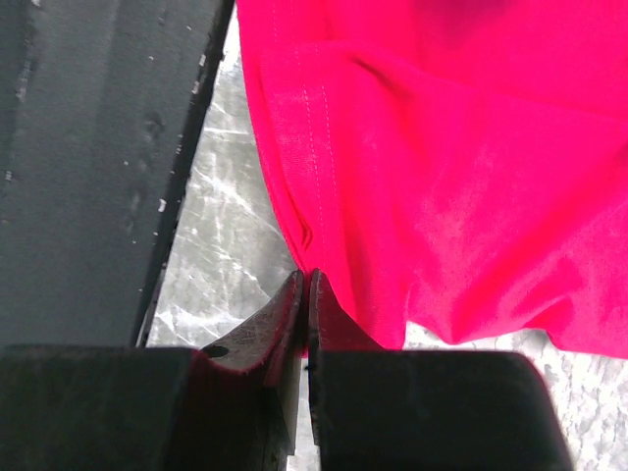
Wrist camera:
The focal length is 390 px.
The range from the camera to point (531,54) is 16.5 cm.
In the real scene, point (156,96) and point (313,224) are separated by 8.3 cm, point to point.
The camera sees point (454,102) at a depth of 16.4 cm.
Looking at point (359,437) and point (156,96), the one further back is point (156,96).
